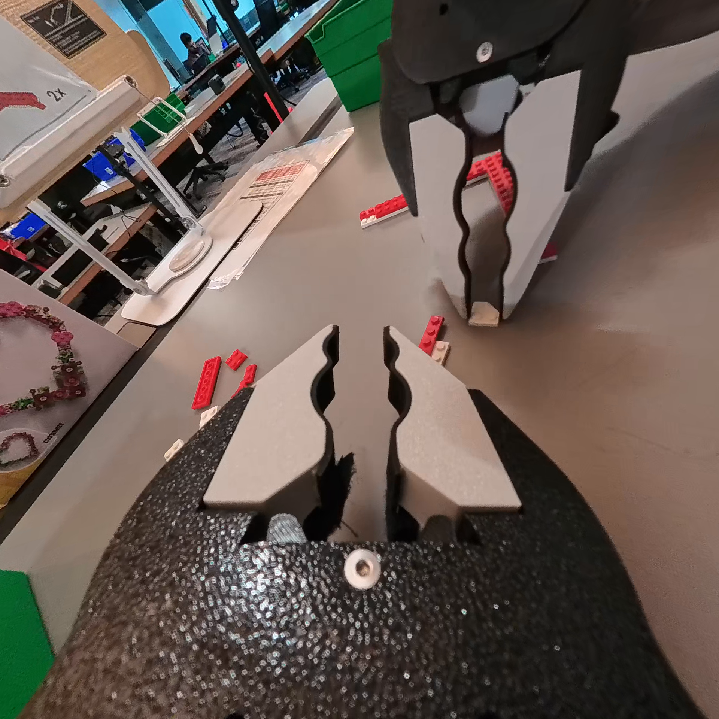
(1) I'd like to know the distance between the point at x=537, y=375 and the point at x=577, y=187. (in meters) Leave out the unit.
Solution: 0.145
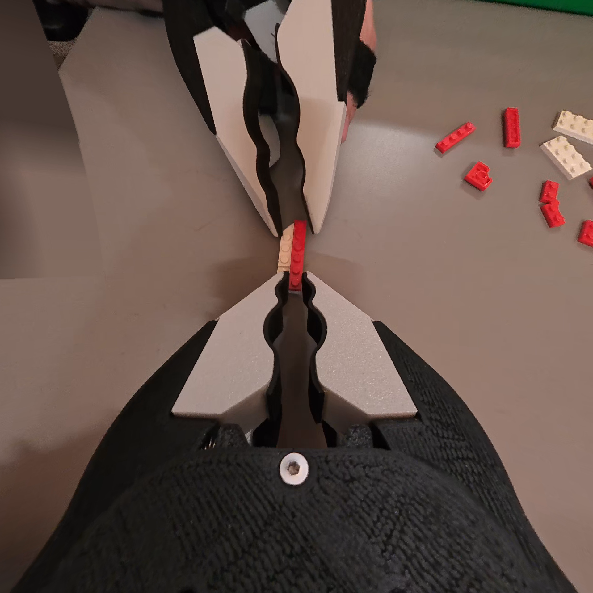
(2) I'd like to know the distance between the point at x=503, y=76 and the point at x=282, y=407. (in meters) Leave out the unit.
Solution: 0.301
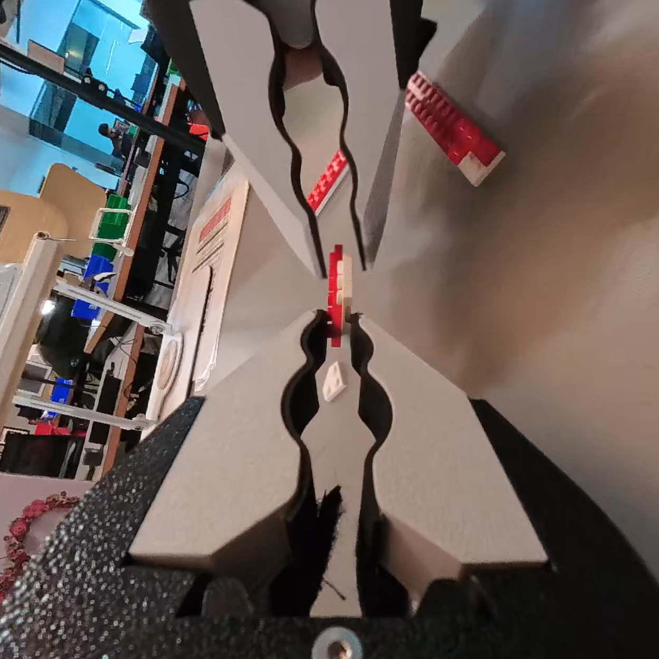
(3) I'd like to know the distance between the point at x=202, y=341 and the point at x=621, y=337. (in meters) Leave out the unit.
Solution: 0.402
